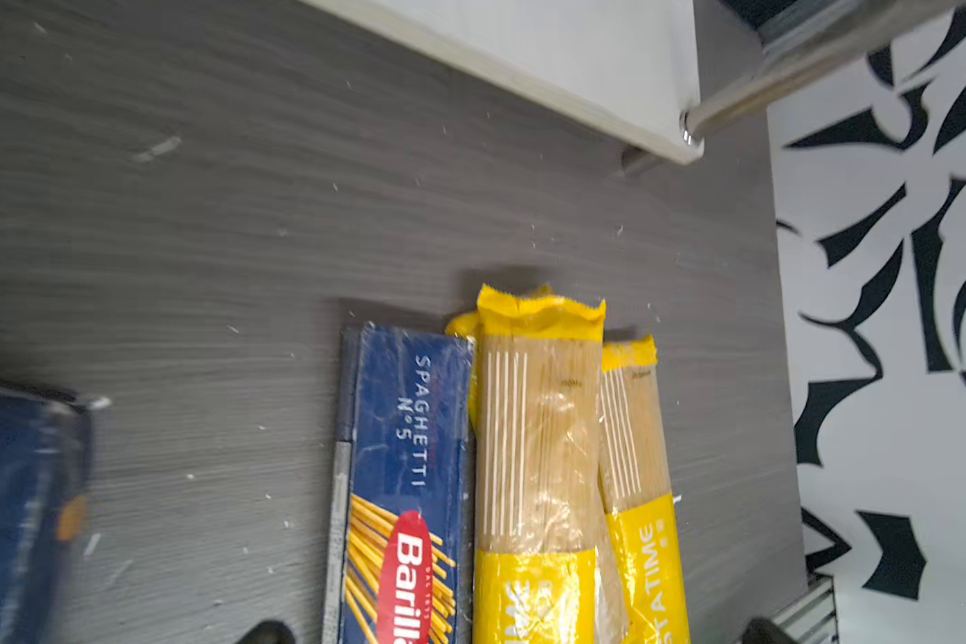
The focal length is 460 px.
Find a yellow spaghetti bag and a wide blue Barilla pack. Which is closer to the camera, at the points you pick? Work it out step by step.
Yellow spaghetti bag: pixel (638, 486), depth: about 38.8 cm
Wide blue Barilla pack: pixel (403, 426), depth: about 24.7 cm
Comparison: 24.7 < 38.8
Closer to the camera: wide blue Barilla pack
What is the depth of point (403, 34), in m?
0.25
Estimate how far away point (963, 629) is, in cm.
53.8
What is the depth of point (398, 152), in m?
0.30
